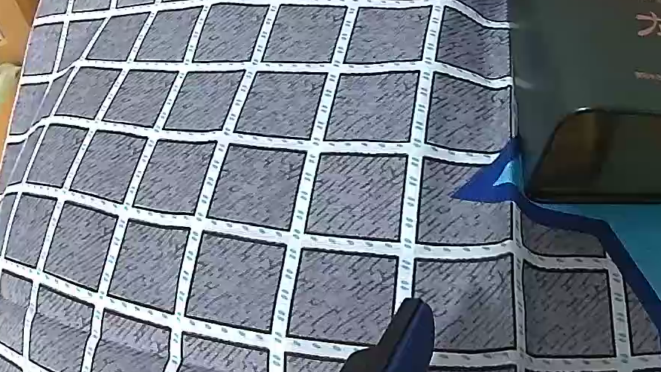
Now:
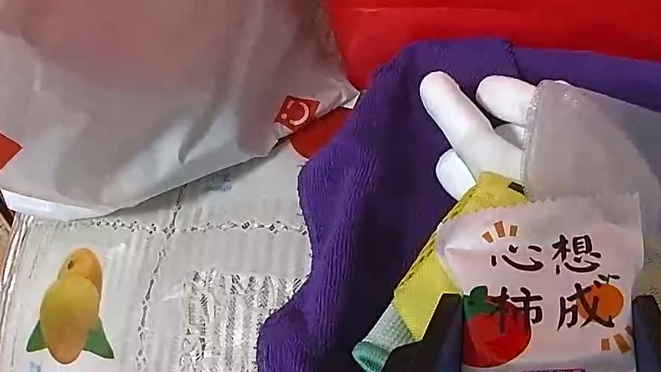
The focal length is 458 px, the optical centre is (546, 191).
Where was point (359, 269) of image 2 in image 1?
out of view
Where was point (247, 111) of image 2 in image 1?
out of view
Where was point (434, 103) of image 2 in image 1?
out of view
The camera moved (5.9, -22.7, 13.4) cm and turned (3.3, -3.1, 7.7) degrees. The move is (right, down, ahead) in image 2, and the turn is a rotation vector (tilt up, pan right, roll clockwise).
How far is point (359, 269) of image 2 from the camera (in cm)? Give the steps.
Same point in image 1: out of view, so can't triangulate
Estimated depth ≈ 14.2 cm
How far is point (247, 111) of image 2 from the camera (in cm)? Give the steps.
Same point in image 1: out of view, so can't triangulate
Estimated depth ≈ 17.4 cm
